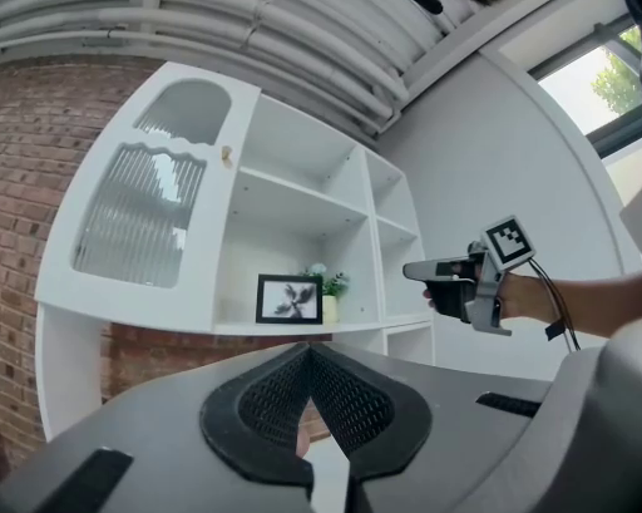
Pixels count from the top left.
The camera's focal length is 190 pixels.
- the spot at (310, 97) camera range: 110.5 cm
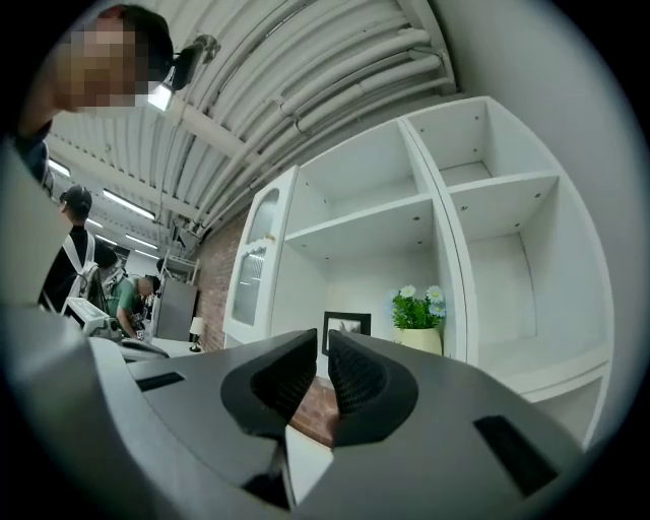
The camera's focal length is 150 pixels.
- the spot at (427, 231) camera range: 33.6 cm
